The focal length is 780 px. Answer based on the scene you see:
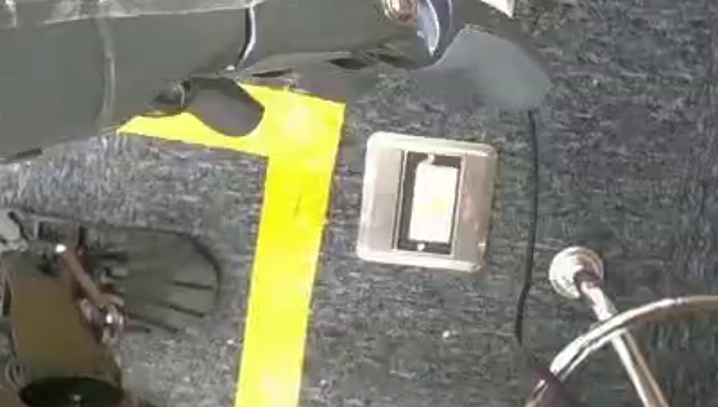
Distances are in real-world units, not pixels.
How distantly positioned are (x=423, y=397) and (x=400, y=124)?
26.0 centimetres

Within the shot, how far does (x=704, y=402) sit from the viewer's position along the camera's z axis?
2.408ft

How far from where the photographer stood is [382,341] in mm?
736

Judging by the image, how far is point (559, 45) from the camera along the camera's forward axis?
693 millimetres

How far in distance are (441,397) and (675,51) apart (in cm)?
37.9

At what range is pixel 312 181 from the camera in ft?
2.361

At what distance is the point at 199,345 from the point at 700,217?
482mm

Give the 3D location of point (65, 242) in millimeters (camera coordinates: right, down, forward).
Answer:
(-270, 37, 714)

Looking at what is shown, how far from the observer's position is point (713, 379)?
73.2 cm

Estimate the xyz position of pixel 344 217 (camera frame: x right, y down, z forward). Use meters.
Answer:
(-0.013, 0.014, 0.722)

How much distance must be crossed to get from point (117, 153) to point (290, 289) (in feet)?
0.671

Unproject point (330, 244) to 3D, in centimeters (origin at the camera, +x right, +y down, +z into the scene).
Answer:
(-2.6, 3.9, 72.6)

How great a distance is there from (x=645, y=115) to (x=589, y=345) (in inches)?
8.62

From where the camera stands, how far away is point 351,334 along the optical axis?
73.6 centimetres

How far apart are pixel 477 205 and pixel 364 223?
10.5 centimetres

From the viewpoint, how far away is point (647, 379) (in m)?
0.641

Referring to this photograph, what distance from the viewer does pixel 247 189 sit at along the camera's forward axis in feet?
2.374

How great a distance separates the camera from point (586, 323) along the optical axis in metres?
0.725
